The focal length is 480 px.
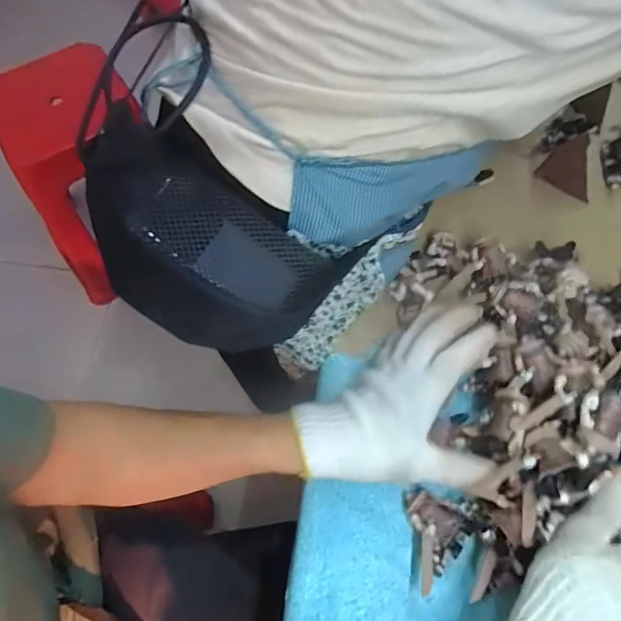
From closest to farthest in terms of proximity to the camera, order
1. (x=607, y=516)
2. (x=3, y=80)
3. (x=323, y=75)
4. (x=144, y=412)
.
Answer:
1. (x=323, y=75)
2. (x=607, y=516)
3. (x=144, y=412)
4. (x=3, y=80)

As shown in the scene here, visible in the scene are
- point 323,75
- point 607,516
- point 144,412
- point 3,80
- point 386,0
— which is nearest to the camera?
point 386,0

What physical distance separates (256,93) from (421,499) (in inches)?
14.01

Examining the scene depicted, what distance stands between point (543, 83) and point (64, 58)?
3.407ft

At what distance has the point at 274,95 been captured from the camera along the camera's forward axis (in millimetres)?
322

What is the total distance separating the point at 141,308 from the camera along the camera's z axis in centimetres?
42.2

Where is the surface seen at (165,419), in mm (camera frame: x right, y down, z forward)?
(-126, 95, 423)

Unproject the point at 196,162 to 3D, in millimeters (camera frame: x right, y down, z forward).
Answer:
(-83, -107, 352)

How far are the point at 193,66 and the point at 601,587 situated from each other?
0.460m

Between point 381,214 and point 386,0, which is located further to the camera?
point 381,214

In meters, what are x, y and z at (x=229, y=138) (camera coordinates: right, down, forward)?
(-0.057, -0.120, 0.337)

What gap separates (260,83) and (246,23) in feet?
0.120

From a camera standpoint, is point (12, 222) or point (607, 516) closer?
point (607, 516)

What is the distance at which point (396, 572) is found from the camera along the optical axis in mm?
417

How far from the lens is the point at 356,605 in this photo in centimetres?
41.0

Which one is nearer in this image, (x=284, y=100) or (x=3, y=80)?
(x=284, y=100)

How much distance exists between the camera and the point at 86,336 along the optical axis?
1357mm

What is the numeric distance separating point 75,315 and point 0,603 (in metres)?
1.172

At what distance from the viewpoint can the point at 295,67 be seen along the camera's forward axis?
1.008ft

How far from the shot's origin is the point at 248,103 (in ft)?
1.087

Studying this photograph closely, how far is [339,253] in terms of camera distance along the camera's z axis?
40.3 cm

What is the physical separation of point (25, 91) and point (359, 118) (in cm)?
96.8

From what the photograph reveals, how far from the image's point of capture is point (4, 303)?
134.3cm
